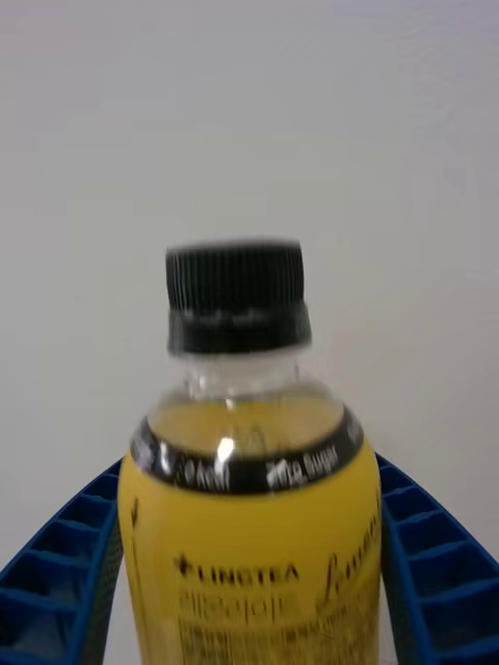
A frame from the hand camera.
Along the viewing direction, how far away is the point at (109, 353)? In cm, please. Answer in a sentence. I'd say 22 cm.
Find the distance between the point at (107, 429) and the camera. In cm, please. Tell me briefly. 23 cm or so.
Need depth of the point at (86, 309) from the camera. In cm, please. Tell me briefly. Close to 22 cm.
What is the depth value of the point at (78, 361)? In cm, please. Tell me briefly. About 23 cm.
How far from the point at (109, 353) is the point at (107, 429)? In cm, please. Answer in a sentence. It's about 5 cm.
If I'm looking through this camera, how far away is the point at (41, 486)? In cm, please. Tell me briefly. 25 cm from the camera.
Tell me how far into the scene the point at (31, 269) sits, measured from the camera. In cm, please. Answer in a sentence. Its depth is about 23 cm.
